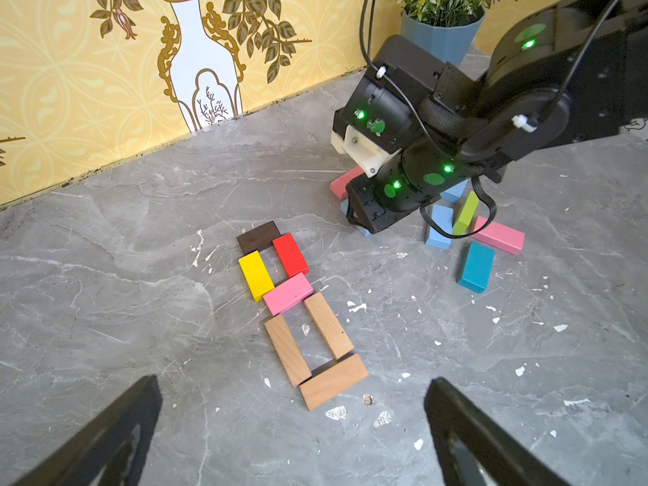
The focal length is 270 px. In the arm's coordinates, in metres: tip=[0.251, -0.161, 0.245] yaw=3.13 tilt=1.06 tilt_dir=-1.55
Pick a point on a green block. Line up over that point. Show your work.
Green block: pixel (465, 214)
Going straight down, the gripper lands at: (299, 420)
Offset right in the image ≈ 0.232 m
Offset up in the image ≈ 0.223 m
Image right, in the arm's axes = (cos(yaw), sin(yaw)) = (cos(3.13), sin(3.13)) = (-1.000, 0.012)
Image up, in the arm's axes = (-sin(yaw), cos(yaw)) = (-0.012, -1.000)
Move = offset right × image right + offset up × image up = 0.232 × (-1.000, 0.012) + 0.223 × (-0.012, -1.000) = (-0.235, -0.220) m
Target = tip + move = (0.251, -0.161) + (-0.235, -0.220) = (0.016, -0.381) m
Length of the move = √((-0.235)² + (-0.220)²) = 0.322 m
Lined up to begin with (within 0.02 m)? 0.322 ≥ 0.02, so no
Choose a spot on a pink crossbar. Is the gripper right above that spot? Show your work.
Pink crossbar: pixel (287, 293)
Going straight down, the gripper lands at: (299, 420)
Offset right in the image ≈ -0.011 m
Offset up in the image ≈ 0.128 m
Image right, in the arm's axes = (cos(yaw), sin(yaw)) = (cos(3.13), sin(3.13)) = (-1.000, 0.012)
Image up, in the arm's axes = (-sin(yaw), cos(yaw)) = (-0.012, -1.000)
Move = offset right × image right + offset up × image up = -0.011 × (-1.000, 0.012) + 0.128 × (-0.012, -1.000) = (0.009, -0.128) m
Target = tip + move = (0.251, -0.161) + (0.009, -0.128) = (0.260, -0.289) m
Length of the move = √(0.009² + (-0.128)²) = 0.128 m
Lined up (within 0.02 m)? 0.128 ≥ 0.02, so no
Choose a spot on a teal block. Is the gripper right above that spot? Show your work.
Teal block: pixel (476, 267)
Going straight down, the gripper lands at: (299, 420)
Offset right in the image ≈ 0.231 m
Offset up in the image ≈ 0.155 m
Image right, in the arm's axes = (cos(yaw), sin(yaw)) = (cos(3.13), sin(3.13)) = (-1.000, 0.012)
Image up, in the arm's axes = (-sin(yaw), cos(yaw)) = (-0.012, -1.000)
Move = offset right × image right + offset up × image up = 0.231 × (-1.000, 0.012) + 0.155 × (-0.012, -1.000) = (-0.233, -0.152) m
Target = tip + move = (0.251, -0.161) + (-0.233, -0.152) = (0.018, -0.313) m
Length of the move = √((-0.233)² + (-0.152)²) = 0.278 m
Lined up (within 0.02 m)? 0.278 ≥ 0.02, so no
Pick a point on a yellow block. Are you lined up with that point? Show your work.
Yellow block: pixel (255, 276)
Going straight down, the gripper lands at: (299, 420)
Offset right in the image ≈ -0.056 m
Offset up in the image ≈ 0.153 m
Image right, in the arm's axes = (cos(yaw), sin(yaw)) = (cos(3.13), sin(3.13)) = (-1.000, 0.012)
Image up, in the arm's axes = (-sin(yaw), cos(yaw)) = (-0.012, -1.000)
Move = offset right × image right + offset up × image up = -0.056 × (-1.000, 0.012) + 0.153 × (-0.012, -1.000) = (0.054, -0.154) m
Target = tip + move = (0.251, -0.161) + (0.054, -0.154) = (0.305, -0.315) m
Length of the move = √(0.054² + (-0.154)²) = 0.163 m
Lined up (within 0.02 m)? 0.163 ≥ 0.02, so no
